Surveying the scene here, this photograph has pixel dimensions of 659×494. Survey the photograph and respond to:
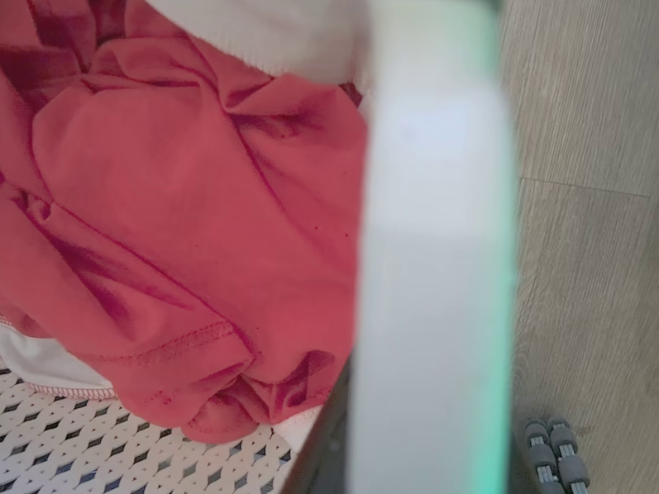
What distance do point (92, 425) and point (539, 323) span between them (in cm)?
62.5

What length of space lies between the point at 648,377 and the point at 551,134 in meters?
0.257

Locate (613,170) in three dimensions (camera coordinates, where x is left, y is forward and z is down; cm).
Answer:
(-25.6, 32.9, -7.0)

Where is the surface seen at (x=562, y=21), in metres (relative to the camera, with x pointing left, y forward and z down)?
(-0.201, 0.323, -0.198)

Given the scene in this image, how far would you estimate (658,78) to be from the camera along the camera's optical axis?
12.01 inches

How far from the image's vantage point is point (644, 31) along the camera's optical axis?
303 mm

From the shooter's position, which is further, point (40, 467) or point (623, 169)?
point (40, 467)

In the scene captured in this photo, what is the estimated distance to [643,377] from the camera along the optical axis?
0.348 metres

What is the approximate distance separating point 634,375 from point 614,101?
26.4cm

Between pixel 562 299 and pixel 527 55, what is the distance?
228mm

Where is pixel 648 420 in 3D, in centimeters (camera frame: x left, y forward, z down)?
(-31.8, 35.4, 17.7)

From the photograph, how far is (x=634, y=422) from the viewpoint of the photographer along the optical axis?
35.8 cm

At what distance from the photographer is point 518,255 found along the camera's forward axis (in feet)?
1.197

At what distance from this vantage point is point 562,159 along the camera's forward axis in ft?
1.123

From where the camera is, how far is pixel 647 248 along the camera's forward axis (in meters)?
0.329

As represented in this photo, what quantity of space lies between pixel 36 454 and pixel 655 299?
2.492 ft

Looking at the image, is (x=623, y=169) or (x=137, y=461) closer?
(x=623, y=169)

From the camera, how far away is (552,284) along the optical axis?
1.179 feet

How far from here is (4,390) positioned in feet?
2.132

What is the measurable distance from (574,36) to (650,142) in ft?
0.380
